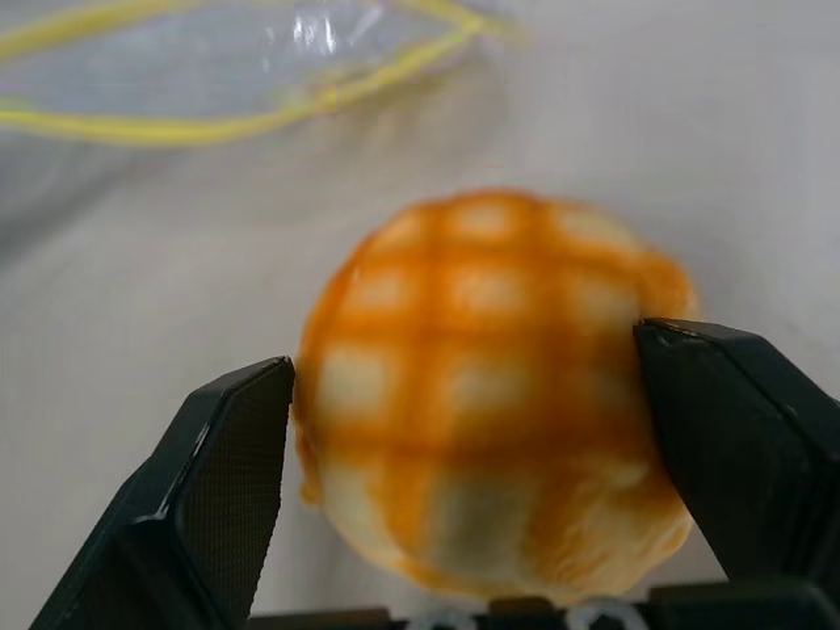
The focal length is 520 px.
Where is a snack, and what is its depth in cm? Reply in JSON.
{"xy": [484, 421], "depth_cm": 7.7}
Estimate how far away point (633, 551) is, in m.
0.081
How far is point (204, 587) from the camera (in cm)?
6.3
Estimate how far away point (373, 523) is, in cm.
8.2
